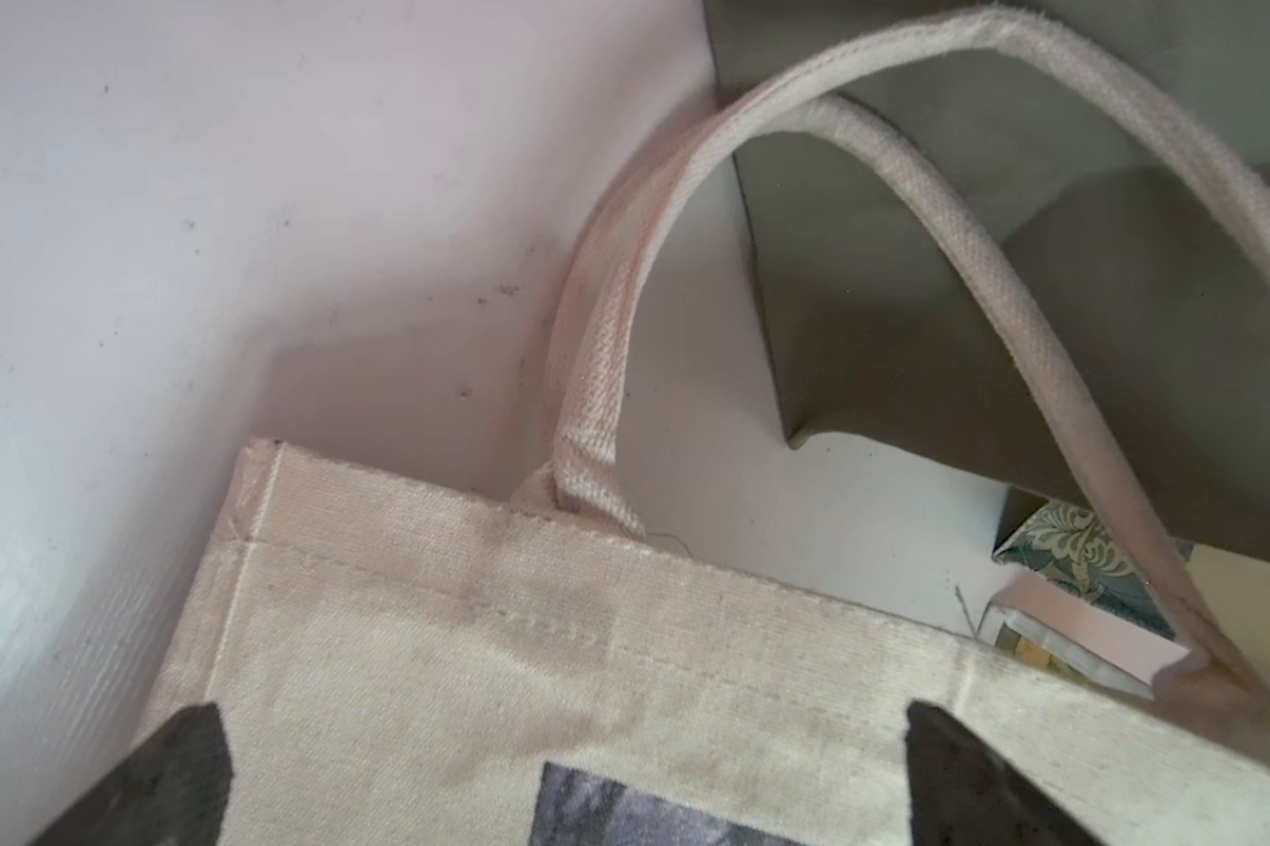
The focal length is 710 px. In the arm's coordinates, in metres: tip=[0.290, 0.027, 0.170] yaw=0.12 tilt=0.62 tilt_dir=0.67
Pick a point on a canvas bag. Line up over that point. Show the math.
Canvas bag: at (421, 638)
Spot straight below the gripper: (364, 520)
Gap right in the picture ~ 0.010 m
Gap up in the picture ~ -0.027 m
Picture right, in the arm's axes = (cos(yaw), sin(yaw)) = (cos(0.12), sin(0.12)) = (0.993, 0.120)
Picture up, in the arm's axes = (-sin(yaw), cos(yaw)) = (-0.120, 0.993)
Move = gap right * picture right + gap up * picture up = 0.010 * (0.993, 0.120) + (-0.027) * (-0.120, 0.993) = (0.013, -0.026) m
New position = tip + move = (0.290, 0.027) + (0.013, -0.026) = (0.303, 0.001) m
Length of the move = sqrt(0.013**2 + (-0.026)**2) = 0.029 m
Lined up before moving (within 0.02 m)? 0.029 >= 0.02, so no
